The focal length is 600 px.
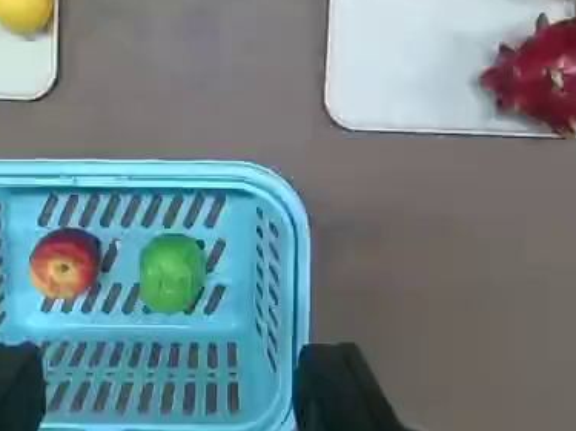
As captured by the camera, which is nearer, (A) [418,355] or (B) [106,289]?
(B) [106,289]

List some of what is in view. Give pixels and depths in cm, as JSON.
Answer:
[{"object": "red apple", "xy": [65, 263], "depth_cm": 54.9}, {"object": "green apple", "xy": [171, 269], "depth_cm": 55.1}]

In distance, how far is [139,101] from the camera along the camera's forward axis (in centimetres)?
58.4

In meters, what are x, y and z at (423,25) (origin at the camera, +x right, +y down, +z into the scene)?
(0.134, -0.190, 0.599)

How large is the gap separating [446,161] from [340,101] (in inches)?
4.95

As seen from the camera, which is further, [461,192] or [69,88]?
[461,192]

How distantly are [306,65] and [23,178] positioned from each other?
11.96 inches

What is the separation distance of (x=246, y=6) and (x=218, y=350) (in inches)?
13.59

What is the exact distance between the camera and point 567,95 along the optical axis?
54.5cm

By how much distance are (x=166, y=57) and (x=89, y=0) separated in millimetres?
95

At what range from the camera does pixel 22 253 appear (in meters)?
0.598

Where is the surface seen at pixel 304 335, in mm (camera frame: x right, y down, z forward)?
(12, 90, 462)

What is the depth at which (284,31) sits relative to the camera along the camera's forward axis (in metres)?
0.587

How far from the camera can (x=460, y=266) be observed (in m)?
0.652

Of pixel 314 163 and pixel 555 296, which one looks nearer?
pixel 314 163

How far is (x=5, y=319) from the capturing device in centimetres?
58.9

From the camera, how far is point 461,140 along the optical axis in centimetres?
62.6

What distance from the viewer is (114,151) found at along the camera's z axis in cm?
59.1
